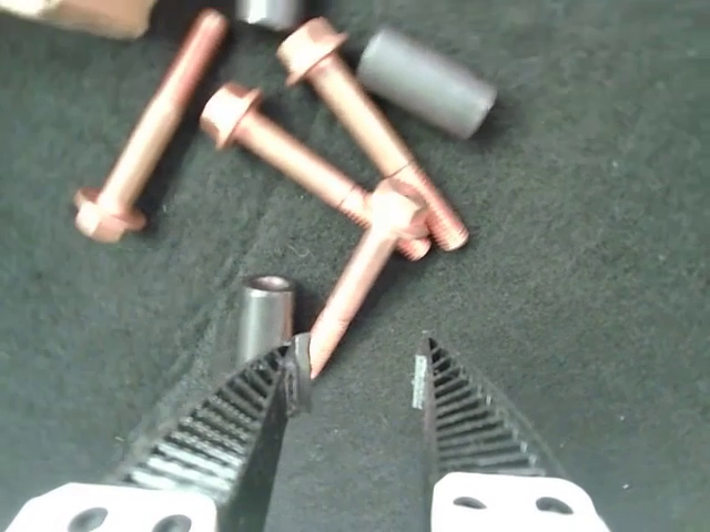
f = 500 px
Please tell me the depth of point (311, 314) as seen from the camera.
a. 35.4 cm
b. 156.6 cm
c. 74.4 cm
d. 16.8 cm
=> d. 16.8 cm
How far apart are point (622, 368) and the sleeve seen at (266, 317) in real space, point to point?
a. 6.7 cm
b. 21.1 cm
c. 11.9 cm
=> c. 11.9 cm
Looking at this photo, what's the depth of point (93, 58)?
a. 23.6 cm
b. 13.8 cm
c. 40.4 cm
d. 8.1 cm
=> b. 13.8 cm
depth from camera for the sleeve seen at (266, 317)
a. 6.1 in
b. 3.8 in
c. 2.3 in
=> a. 6.1 in
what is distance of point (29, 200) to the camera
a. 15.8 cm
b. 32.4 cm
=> a. 15.8 cm
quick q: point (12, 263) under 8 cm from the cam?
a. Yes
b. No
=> b. No
